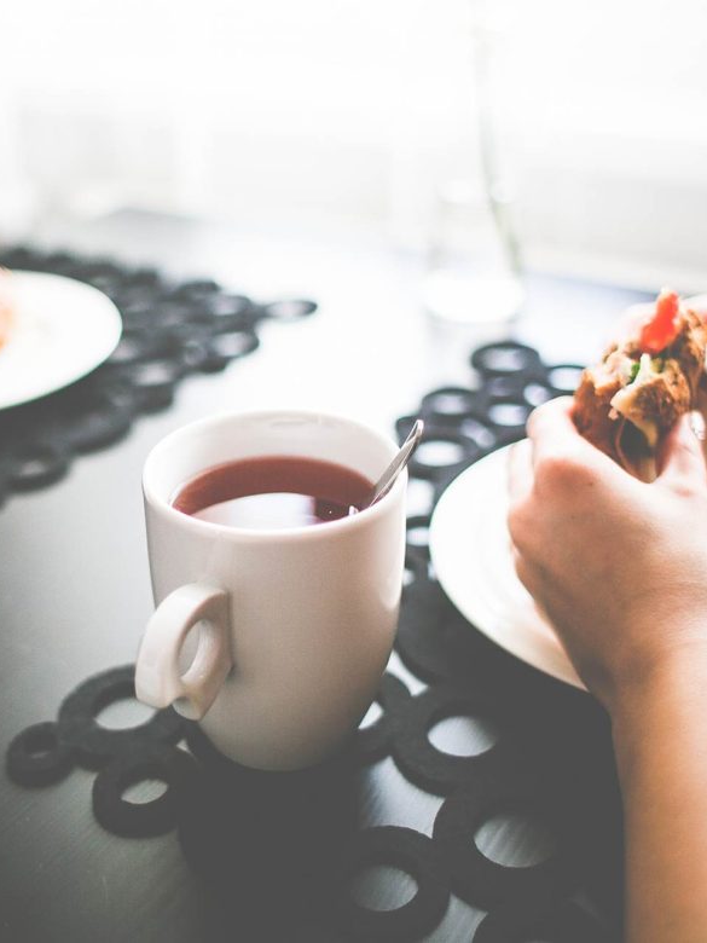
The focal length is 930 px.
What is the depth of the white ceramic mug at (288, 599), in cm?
38.3
